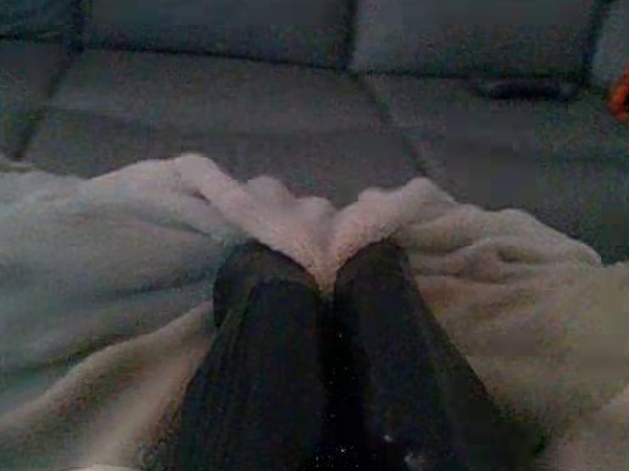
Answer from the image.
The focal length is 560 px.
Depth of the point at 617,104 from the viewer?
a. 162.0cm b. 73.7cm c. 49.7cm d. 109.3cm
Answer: d.
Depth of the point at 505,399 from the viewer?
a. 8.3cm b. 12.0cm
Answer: a.
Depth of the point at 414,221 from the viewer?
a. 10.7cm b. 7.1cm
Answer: a.
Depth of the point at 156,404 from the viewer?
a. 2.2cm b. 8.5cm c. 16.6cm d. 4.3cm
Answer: b.
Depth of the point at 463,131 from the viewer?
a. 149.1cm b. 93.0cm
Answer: b.
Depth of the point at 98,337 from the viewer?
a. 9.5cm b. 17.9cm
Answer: a.
